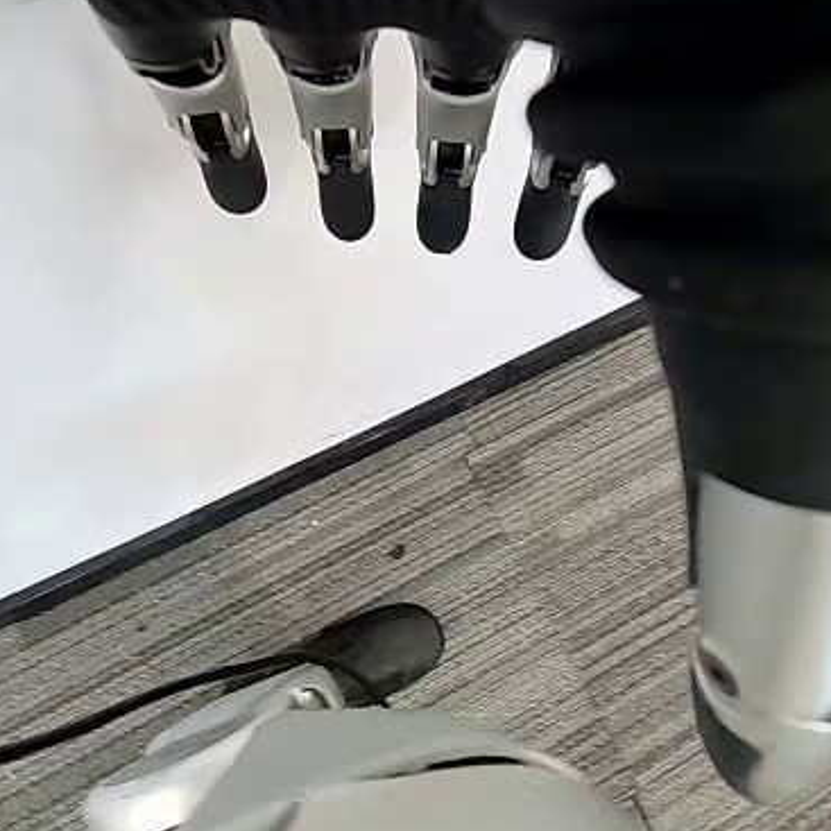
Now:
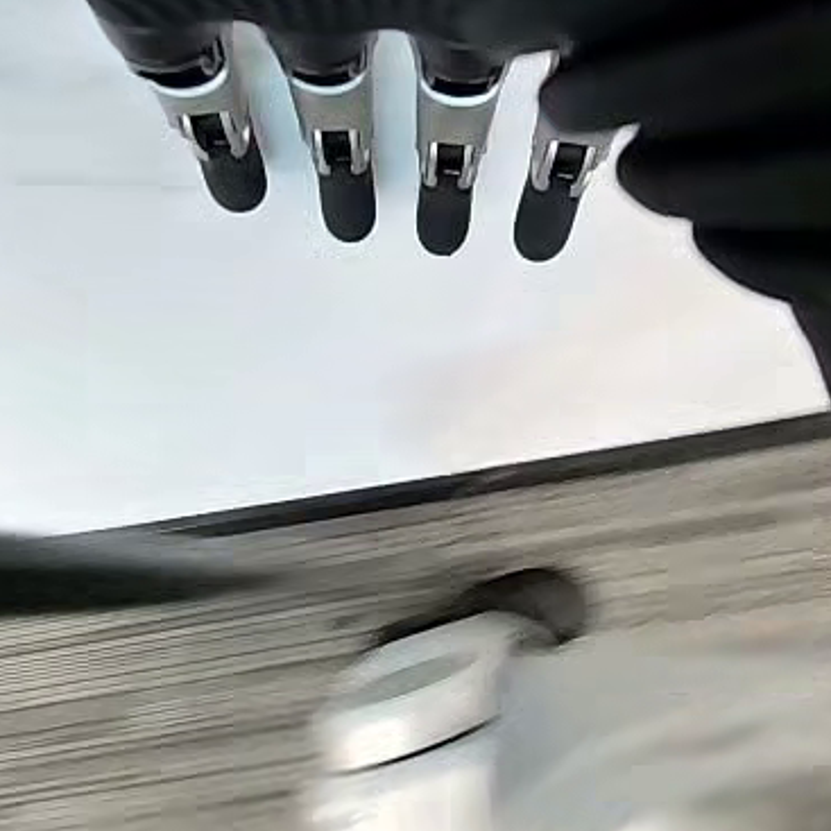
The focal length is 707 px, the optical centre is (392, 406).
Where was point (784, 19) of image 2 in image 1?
on the gripper
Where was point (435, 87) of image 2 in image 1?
on the gripper
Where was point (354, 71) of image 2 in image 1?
on the gripper
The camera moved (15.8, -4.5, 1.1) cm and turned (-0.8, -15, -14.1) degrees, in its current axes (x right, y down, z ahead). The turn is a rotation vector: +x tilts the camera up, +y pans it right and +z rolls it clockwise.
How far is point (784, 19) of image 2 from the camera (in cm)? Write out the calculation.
Same point in image 1: it moves with the camera, so can't triangulate
Depth ≈ 6.1 cm
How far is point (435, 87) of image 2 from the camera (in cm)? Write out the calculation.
Same point in image 1: it moves with the camera, so can't triangulate
Depth ≈ 12.5 cm
